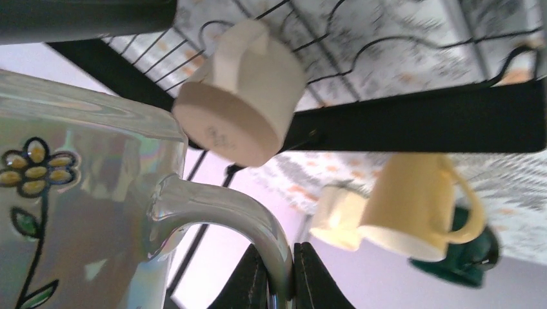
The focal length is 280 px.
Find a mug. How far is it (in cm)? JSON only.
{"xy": [240, 94], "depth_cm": 18.8}
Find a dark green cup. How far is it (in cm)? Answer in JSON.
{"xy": [471, 257], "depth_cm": 34.0}
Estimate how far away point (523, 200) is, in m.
0.300
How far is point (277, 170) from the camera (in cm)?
57.7
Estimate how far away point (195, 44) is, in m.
0.281
